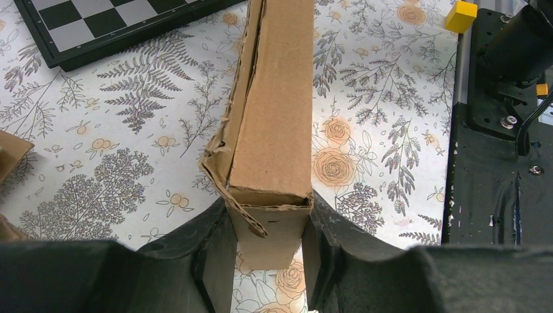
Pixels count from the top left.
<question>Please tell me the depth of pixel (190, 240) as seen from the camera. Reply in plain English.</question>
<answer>Roughly 3.1 in from the viewpoint.</answer>
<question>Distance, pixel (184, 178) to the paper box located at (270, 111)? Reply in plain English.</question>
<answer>I'd say 6.5 in.</answer>
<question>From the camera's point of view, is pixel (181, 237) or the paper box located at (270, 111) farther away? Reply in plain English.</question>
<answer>The more distant is the paper box located at (270, 111).</answer>
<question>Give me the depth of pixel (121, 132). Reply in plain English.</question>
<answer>Roughly 10.6 in from the viewpoint.</answer>
